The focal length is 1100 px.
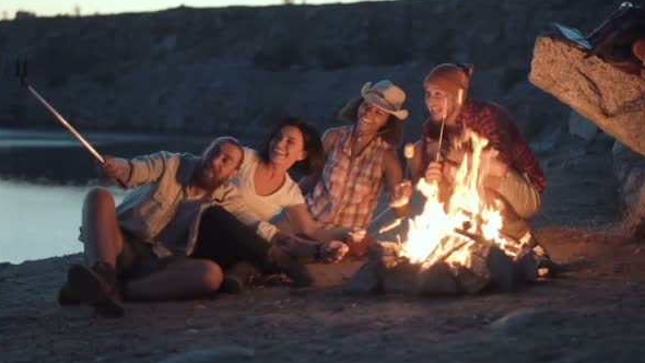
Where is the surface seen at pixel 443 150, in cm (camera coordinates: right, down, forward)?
(79, -20, 719)

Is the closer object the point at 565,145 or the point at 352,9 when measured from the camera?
the point at 565,145

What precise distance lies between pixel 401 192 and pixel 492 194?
1.93ft

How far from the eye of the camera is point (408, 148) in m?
7.10

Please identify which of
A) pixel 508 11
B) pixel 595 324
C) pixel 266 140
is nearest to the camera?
pixel 595 324

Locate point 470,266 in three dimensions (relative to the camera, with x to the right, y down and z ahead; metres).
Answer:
(0.81, 0.46, 6.01)

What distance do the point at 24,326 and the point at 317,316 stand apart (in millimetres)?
1601

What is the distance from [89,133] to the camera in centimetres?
3470

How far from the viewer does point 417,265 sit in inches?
244

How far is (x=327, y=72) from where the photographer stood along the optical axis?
41121 millimetres

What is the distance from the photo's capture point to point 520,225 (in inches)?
284

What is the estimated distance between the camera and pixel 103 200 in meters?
5.99

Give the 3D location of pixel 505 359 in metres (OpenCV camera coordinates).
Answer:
(0.71, 0.69, 4.26)

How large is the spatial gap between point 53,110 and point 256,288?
1600mm

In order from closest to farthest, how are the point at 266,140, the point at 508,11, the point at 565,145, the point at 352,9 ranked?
1. the point at 266,140
2. the point at 565,145
3. the point at 508,11
4. the point at 352,9

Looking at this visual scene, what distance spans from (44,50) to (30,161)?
33.9 m

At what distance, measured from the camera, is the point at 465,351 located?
4.46 metres

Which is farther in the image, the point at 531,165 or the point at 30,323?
the point at 531,165

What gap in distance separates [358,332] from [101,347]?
122cm

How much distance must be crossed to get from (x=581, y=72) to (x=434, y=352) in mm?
3346

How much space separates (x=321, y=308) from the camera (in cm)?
584

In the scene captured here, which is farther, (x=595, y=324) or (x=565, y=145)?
(x=565, y=145)

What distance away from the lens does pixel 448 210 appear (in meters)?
6.77
